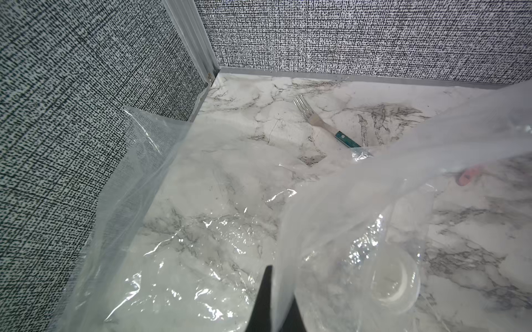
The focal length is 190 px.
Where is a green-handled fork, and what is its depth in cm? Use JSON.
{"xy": [311, 116], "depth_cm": 34.8}
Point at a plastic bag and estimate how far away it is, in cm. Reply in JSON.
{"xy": [481, 132], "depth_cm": 29.4}
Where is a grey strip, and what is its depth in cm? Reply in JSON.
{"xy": [226, 69], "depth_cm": 45.5}
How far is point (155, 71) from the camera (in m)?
0.354
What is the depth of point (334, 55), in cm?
38.7
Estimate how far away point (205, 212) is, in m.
0.294
